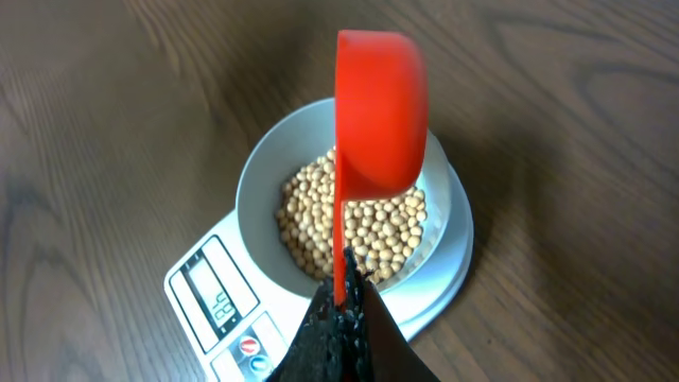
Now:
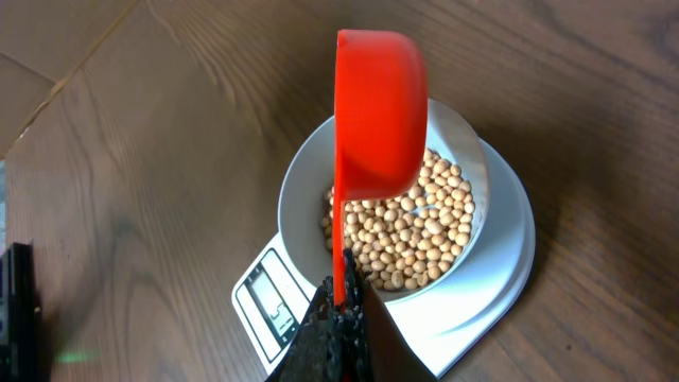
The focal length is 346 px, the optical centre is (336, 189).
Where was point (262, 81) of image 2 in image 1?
[212, 53]
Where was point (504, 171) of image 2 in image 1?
[454, 183]
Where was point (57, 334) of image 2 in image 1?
out of view
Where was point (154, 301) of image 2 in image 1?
[63, 283]
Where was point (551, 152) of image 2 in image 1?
[490, 168]
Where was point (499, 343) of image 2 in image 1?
[432, 338]
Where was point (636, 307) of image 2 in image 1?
[543, 309]
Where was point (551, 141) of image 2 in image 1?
[491, 159]
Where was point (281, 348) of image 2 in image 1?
[219, 339]
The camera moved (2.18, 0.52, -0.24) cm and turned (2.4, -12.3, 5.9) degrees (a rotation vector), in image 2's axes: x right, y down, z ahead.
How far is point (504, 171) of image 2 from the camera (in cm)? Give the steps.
Same point in image 1: (454, 183)
Lens distortion: small
With the camera's turn undone = (454, 183) rotated by (-2.4, 12.3, -5.9) degrees = (544, 180)
Shift in x = 544 − 504 = 40 px
Pixels from centre = 544 − 336 = 208 px
Depth = (focal length × move right − pixels from centre × move ahead) / shift = (346 × 2.18 − 208 × (-0.24)) / 40 = (754.28 − (-49.92)) / 40 = 804.2 / 40 = 20.1 cm
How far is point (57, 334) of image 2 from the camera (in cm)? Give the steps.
Same point in image 1: out of view, so can't triangulate
Estimated depth ≈ 40.9 cm
